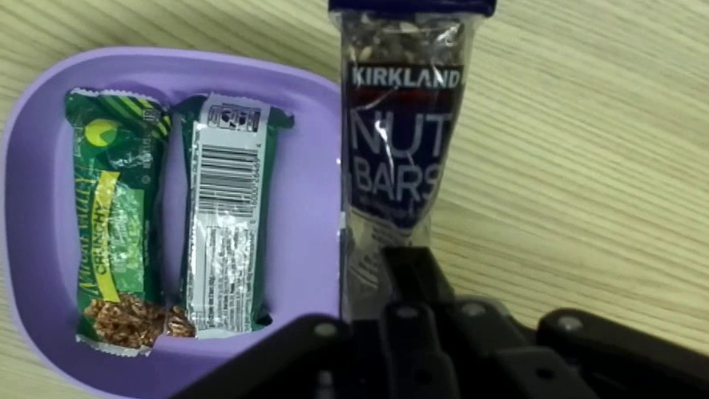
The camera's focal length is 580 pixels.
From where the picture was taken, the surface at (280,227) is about 30 cm away.
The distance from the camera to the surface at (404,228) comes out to 16 cm.
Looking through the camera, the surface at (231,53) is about 27 cm away.
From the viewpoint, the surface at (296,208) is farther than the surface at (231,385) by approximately 20 cm.
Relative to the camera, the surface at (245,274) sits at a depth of 28 cm.
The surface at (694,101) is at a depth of 30 cm.
